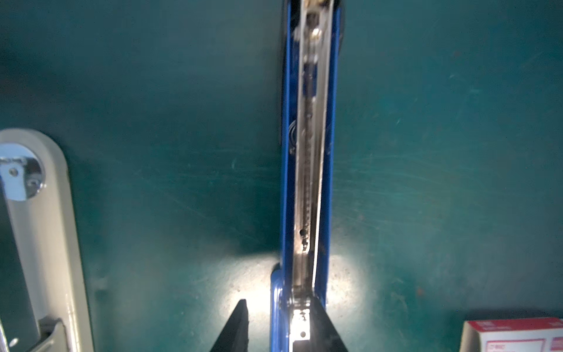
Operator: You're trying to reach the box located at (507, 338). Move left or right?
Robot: right
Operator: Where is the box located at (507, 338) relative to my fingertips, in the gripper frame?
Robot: 6.1 in right, 2.0 in down and 0.5 in forward
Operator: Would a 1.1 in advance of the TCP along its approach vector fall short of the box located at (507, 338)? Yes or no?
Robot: no
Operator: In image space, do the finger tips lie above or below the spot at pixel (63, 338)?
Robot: above
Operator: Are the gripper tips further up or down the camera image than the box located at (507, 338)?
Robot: up
